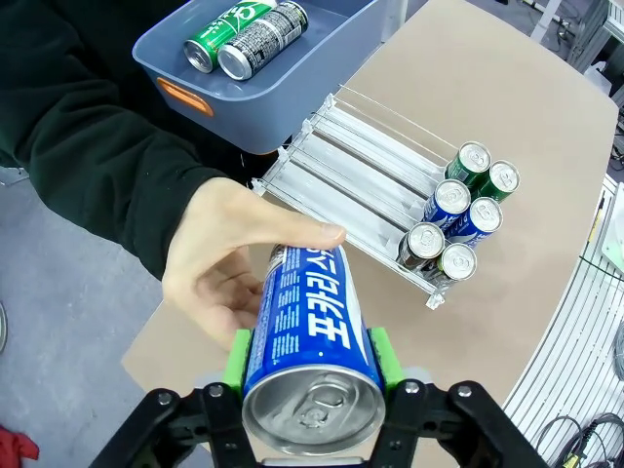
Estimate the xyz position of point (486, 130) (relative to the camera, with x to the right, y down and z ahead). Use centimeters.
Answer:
(35.1, -21.5, 63.5)

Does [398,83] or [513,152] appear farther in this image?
[398,83]

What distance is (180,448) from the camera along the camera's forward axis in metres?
0.09

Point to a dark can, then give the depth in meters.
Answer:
(261, 29), 0.349 meters

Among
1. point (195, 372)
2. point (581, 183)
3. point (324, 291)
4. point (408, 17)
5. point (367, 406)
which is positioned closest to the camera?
point (367, 406)

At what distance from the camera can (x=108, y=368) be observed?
1.40m

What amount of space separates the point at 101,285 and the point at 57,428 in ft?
2.88

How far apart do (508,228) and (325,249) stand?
0.53 meters

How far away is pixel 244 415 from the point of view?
0.10 metres

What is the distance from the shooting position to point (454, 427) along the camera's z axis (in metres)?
0.09

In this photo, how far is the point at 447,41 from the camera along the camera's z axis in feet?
2.31

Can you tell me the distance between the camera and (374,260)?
0.58 m

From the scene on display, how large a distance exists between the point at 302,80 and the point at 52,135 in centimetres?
25.1

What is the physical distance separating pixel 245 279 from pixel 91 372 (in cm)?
168.0

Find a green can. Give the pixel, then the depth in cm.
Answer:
[219, 21], 35.6 cm

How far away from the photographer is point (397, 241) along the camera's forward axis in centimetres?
58.3

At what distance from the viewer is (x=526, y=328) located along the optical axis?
0.53 meters

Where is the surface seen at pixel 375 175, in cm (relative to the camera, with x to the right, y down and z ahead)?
(11.1, -10.7, 61.7)
